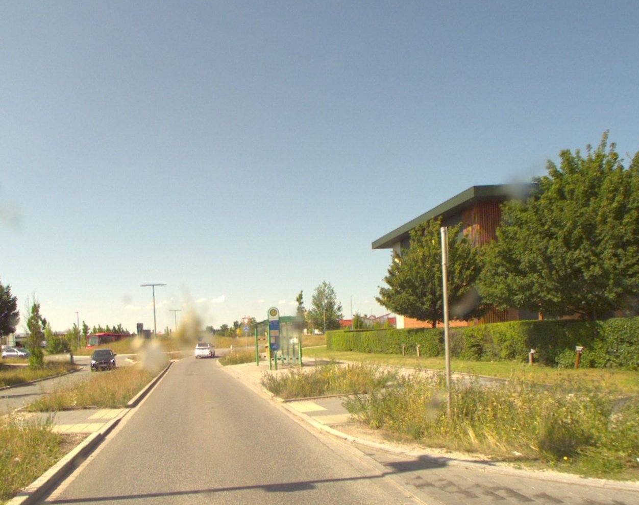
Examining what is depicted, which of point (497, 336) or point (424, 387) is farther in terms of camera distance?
point (497, 336)

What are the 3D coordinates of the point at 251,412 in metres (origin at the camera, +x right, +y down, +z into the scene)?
(-1.51, 3.47, 10.58)

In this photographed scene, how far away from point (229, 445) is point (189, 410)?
4.26 meters

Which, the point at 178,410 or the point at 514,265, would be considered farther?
the point at 514,265

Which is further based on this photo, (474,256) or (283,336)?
(283,336)

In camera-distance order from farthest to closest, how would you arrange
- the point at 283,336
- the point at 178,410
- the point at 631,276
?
the point at 283,336
the point at 631,276
the point at 178,410

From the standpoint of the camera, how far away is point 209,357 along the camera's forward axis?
45579mm

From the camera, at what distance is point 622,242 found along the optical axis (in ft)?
50.5

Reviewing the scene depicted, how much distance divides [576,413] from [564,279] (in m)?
9.21

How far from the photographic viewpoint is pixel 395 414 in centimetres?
808

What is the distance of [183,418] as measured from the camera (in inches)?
372

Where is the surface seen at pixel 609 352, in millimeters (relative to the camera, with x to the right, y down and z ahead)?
(7625, 2823, 15154)

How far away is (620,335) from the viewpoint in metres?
14.9

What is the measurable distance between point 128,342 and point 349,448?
59.9 m

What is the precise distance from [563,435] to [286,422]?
183 inches

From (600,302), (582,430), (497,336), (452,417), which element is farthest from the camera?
(497,336)

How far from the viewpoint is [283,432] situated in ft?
26.7

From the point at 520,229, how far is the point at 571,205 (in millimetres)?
1285

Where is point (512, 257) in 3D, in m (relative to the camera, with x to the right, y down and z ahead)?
(5.49, 0.28, 16.53)

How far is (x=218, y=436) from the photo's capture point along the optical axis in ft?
25.5

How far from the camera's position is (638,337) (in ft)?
47.4

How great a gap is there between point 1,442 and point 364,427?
221 inches

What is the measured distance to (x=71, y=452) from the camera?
587cm
